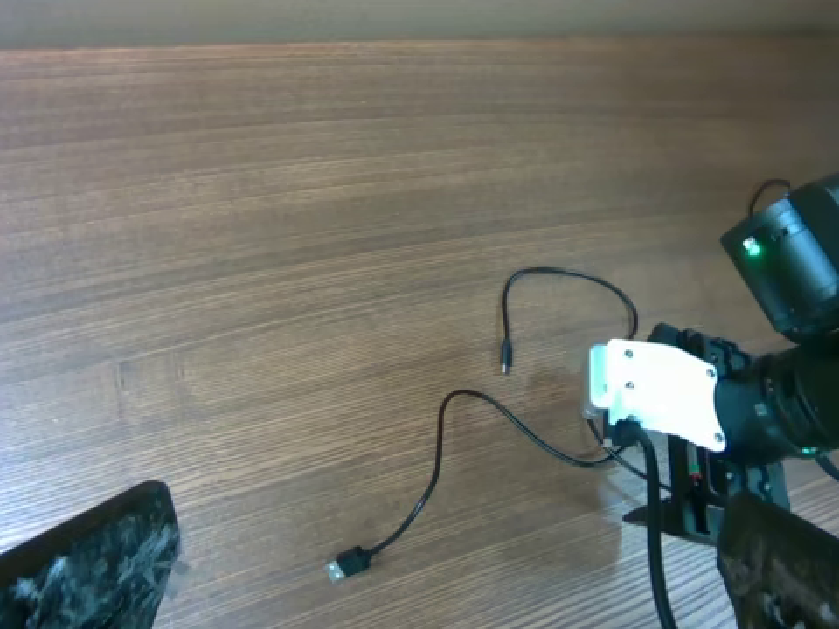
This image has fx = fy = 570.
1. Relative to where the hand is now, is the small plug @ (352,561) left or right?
Should be left.
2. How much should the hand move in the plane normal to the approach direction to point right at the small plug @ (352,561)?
Shift 64 mm to the left and 218 mm down.
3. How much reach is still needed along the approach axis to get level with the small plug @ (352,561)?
176 mm from the fingertips.
